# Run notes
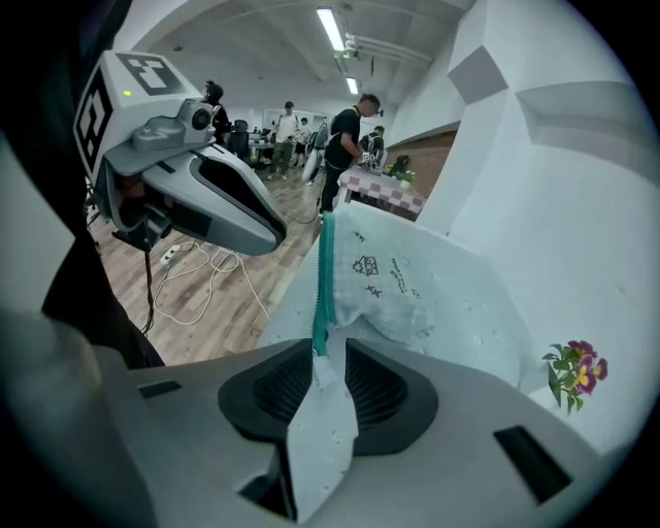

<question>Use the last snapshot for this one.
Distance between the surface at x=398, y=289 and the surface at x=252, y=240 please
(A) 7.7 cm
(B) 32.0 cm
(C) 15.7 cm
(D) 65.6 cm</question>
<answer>(C)</answer>
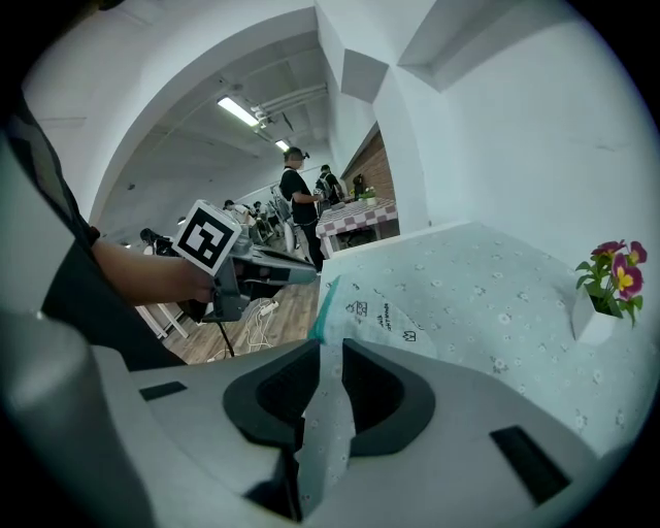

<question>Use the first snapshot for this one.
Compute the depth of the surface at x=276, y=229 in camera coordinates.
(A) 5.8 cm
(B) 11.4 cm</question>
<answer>(B)</answer>
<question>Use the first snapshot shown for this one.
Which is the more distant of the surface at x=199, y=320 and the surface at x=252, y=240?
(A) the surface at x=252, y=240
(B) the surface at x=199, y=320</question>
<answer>(B)</answer>
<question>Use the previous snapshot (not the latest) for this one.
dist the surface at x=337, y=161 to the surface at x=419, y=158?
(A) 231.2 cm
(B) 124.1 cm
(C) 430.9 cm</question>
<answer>(B)</answer>
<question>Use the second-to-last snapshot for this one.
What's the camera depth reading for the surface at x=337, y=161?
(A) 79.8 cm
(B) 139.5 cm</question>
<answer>(B)</answer>
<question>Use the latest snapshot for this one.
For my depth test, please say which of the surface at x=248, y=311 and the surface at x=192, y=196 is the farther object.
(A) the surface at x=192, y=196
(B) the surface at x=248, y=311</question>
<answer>(A)</answer>
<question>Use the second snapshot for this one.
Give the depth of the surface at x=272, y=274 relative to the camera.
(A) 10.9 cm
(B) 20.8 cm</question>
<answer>(B)</answer>
